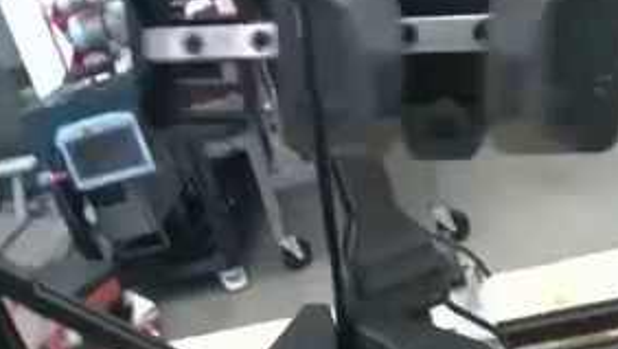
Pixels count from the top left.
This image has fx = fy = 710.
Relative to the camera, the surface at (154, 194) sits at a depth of two hundred seventy-two centimetres.
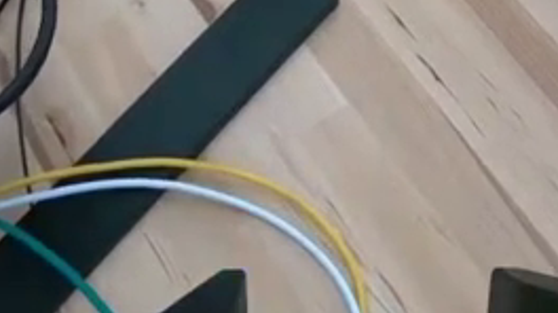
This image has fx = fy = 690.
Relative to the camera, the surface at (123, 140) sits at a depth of forty-one centimetres.
